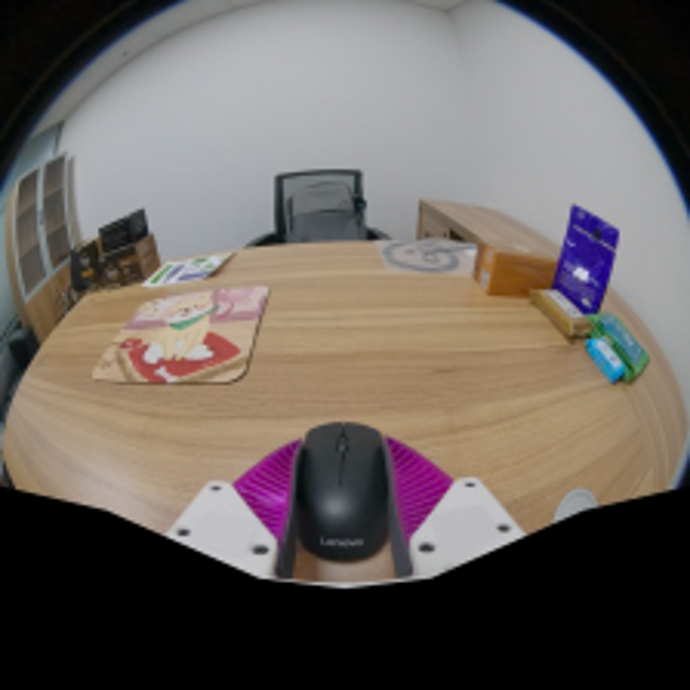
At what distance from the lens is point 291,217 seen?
3.480ft

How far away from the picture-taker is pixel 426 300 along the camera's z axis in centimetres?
37.5

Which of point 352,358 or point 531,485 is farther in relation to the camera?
point 352,358

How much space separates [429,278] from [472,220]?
65.4cm

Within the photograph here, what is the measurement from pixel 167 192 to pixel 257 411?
1.945 metres

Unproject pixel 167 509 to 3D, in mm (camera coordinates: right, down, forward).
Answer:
(-140, 131, 143)

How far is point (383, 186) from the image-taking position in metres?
1.463

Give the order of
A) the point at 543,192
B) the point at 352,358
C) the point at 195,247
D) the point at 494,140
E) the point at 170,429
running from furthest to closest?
1. the point at 195,247
2. the point at 494,140
3. the point at 543,192
4. the point at 352,358
5. the point at 170,429

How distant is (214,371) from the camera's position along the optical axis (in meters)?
0.265

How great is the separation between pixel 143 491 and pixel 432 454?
0.248 metres

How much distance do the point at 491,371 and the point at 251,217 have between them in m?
1.720

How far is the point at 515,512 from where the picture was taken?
14.1 cm

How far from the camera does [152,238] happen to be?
1.640 feet

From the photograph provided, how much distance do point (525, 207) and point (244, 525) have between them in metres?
1.447

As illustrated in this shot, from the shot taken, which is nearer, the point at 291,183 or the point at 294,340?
the point at 294,340

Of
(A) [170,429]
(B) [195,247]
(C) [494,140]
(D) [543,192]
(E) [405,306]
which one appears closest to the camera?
(A) [170,429]

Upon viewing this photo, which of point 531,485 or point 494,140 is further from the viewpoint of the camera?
point 494,140

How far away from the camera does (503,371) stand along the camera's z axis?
10.25 inches

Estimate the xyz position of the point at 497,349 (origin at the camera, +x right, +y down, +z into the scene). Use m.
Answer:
(0.184, 0.007, 0.289)

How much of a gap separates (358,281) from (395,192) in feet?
4.585

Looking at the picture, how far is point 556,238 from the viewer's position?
783 millimetres

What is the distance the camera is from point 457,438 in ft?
0.663

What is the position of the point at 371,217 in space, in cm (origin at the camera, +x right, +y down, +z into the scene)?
(16.5, -81.1, 158.9)
